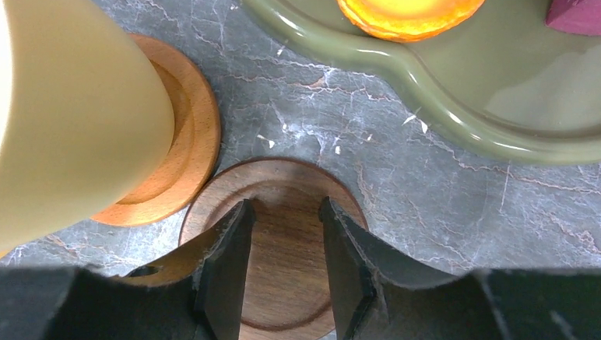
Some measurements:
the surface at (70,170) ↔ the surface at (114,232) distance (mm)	104
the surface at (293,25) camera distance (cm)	14
